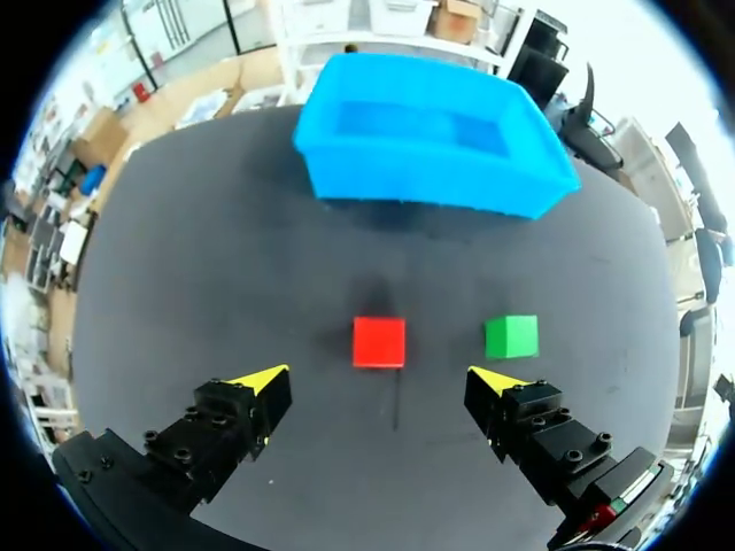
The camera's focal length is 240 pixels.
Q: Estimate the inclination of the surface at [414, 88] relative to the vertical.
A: ~4 degrees
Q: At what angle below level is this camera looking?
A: ~73 degrees
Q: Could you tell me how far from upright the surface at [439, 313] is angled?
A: ~90 degrees
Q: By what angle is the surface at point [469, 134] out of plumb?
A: ~87 degrees
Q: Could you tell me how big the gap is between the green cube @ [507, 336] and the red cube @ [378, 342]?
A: ~0.068m
